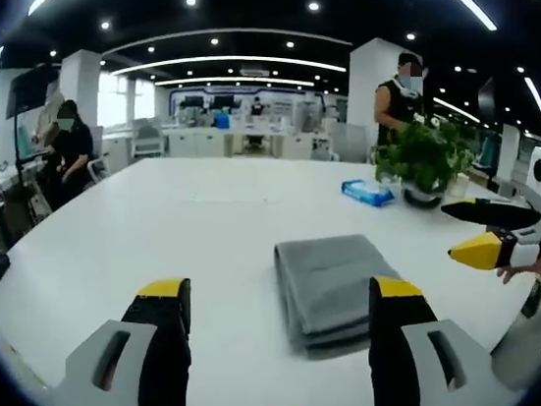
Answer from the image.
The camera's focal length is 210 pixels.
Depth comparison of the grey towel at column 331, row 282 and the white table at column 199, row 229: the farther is the white table.
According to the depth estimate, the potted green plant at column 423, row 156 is 513 mm from the camera.
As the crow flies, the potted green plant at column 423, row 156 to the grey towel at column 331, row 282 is 536 mm.
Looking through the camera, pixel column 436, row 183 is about 520 mm away.
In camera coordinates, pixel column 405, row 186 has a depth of 579 mm.
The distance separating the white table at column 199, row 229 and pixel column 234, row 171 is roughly 487 mm.
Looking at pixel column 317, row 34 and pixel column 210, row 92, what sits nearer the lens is pixel column 317, row 34.
